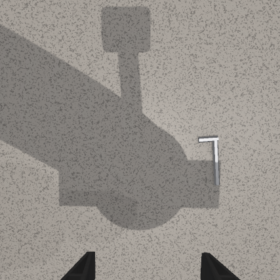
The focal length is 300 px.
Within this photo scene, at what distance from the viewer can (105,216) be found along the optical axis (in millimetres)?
259

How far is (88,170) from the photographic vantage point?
10.01 inches

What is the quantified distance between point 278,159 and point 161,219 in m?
0.11

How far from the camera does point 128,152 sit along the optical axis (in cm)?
25.3

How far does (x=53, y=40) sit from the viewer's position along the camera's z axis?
242mm

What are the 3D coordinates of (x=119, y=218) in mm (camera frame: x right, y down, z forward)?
(-18, 68, 259)

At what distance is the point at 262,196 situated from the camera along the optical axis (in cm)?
25.9

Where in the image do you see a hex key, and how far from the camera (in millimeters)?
(215, 155), 250 millimeters

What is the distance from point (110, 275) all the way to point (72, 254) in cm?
3.8

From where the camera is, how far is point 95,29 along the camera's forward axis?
0.794ft

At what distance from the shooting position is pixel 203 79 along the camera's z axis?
247mm

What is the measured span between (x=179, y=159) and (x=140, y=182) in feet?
0.13

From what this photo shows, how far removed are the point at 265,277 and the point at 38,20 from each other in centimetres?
29.0

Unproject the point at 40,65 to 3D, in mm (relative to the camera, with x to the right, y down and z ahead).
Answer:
(-81, -60, 244)

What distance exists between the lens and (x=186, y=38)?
244 millimetres
